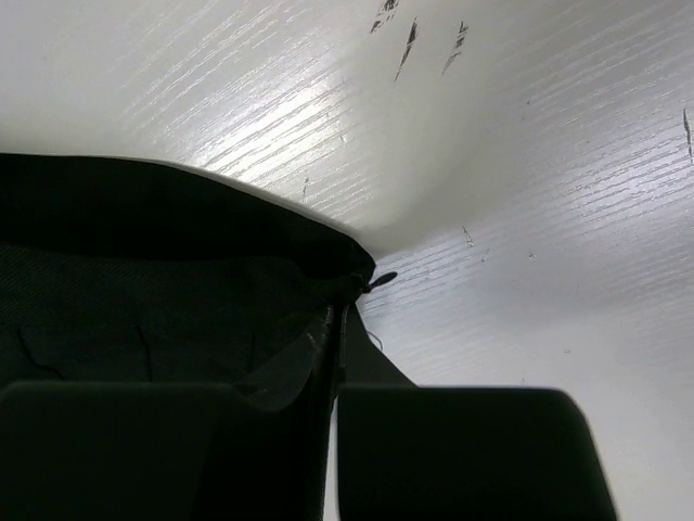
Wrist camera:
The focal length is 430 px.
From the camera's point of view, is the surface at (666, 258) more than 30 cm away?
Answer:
no
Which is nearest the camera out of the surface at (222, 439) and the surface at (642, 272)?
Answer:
the surface at (222, 439)
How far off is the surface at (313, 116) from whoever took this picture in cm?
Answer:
13.7 cm
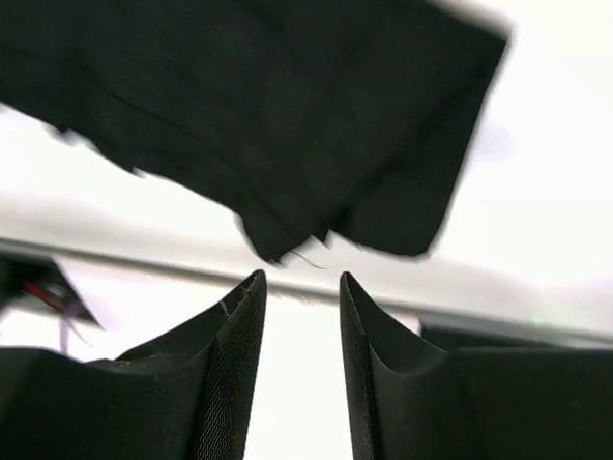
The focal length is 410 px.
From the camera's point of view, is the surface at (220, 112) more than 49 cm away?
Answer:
no
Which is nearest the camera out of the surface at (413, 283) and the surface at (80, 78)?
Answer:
the surface at (80, 78)
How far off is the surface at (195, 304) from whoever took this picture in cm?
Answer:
44.6 cm
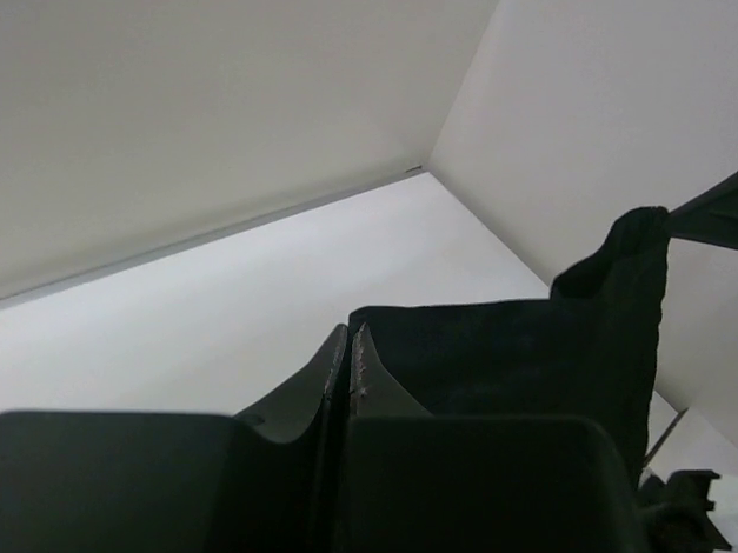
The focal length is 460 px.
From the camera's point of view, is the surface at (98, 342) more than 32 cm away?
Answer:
yes
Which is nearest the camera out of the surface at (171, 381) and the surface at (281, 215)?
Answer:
the surface at (171, 381)
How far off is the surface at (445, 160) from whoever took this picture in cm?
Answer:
106.0 cm
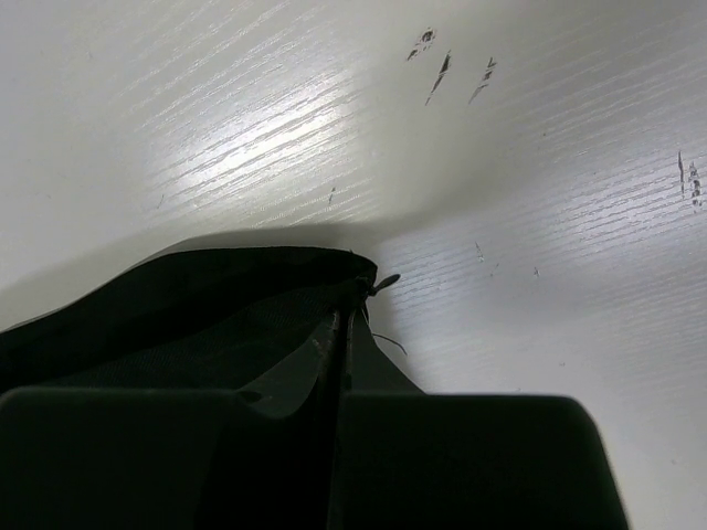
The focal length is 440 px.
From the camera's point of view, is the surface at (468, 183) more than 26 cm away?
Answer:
no
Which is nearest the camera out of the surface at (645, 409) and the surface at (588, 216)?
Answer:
the surface at (588, 216)
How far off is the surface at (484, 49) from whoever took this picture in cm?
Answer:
13.2 cm
